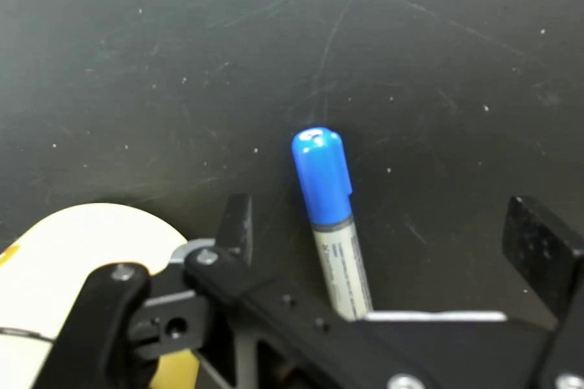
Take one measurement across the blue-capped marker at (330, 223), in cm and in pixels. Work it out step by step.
True size ≈ 1.7 cm
Endpoints: (312, 228), (352, 219)
Apparent size = √((352 − 312)² + (228 − 219)²) = 41 px
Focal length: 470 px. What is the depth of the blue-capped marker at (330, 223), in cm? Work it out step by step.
Depth = focal length × true size ÷ apparent size = 470 × 1.7 ÷ 41 = 19.5 cm
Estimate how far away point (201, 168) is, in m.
0.20
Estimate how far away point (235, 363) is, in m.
0.10
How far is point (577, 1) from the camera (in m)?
0.18
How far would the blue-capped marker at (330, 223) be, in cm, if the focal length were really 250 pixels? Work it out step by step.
Depth = focal length × true size ÷ apparent size = 250 × 1.7 ÷ 41 = 10.4 cm
